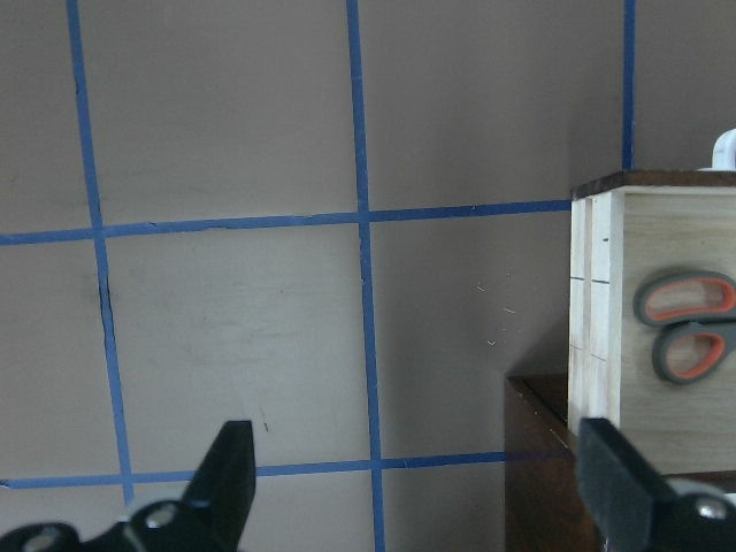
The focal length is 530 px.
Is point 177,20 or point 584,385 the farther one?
point 177,20

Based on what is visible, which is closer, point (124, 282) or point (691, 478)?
point (691, 478)

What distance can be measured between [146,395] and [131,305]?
8.5 cm

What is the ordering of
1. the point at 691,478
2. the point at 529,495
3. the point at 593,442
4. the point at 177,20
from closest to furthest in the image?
the point at 593,442, the point at 691,478, the point at 529,495, the point at 177,20

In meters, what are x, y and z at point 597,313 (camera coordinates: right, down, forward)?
(0.159, 0.027, 0.376)

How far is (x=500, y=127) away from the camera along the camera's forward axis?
48.0 cm

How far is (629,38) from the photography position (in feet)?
1.56

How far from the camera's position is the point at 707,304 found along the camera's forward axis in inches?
15.61

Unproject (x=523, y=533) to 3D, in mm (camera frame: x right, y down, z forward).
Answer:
(130, 223, 459)

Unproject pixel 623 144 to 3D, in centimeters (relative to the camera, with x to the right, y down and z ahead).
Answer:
(22.8, -11.9, 48.3)

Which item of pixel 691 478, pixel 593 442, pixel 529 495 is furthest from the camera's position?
pixel 529 495

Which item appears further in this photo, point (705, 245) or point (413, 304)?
point (413, 304)

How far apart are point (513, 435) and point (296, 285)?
23.8cm

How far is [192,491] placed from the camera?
11.3cm

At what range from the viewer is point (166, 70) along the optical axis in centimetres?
47.5

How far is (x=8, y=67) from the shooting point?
1.545 ft

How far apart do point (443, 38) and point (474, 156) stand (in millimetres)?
108

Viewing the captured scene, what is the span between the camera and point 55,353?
489mm

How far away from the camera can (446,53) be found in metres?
0.47

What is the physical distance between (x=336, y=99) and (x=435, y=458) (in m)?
0.34

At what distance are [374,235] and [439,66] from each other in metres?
0.16

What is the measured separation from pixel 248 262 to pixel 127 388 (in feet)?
0.54

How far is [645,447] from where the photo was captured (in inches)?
16.11
